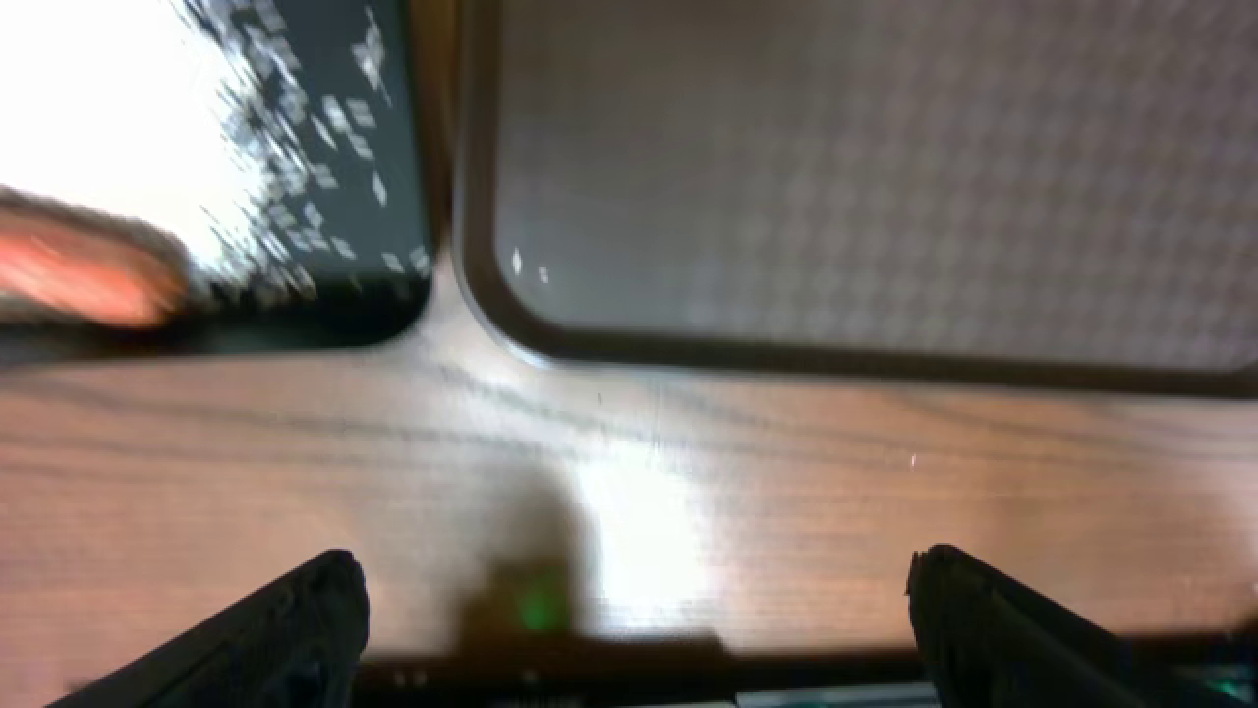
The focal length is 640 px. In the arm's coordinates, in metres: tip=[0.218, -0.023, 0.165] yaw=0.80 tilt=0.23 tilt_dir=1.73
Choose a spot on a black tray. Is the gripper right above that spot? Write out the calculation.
Black tray: pixel (861, 187)
Where the gripper would land: (574, 320)
Gap right in the picture ≈ 0.118 m
Gap up in the picture ≈ 0.055 m
Picture right, in the arm's axes = (cos(yaw), sin(yaw)) = (cos(0.80), sin(0.80)) = (0.697, 0.717)
Picture up, in the arm's axes = (-sin(yaw), cos(yaw)) = (-0.717, 0.697)
Move = gap right × picture right + gap up × picture up = 0.118 × (0.697, 0.717) + 0.055 × (-0.717, 0.697) = (0.043, 0.123) m
New position = tip + move = (0.218, -0.023) + (0.043, 0.123) = (0.261, 0.100) m
Length of the move = √(0.043² + 0.123²) = 0.130 m
Lined up (within 0.02 m)? 0.130 ≥ 0.02, so no
